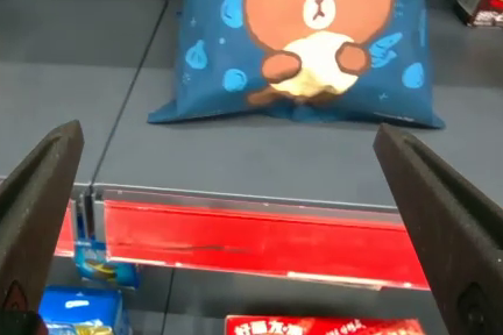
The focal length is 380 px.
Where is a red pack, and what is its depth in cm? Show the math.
Position in the image: (323, 334)
Edges: (225, 332), (424, 332)
Apparent size = 424 - 225 = 199 px
Physical size ≈ 23.9 cm
Distance = focal length × physical size / apparent size = 380 × 23.9 / 199 = 45.6 cm
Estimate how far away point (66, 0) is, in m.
0.419
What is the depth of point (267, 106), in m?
0.262
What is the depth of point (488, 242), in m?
0.079
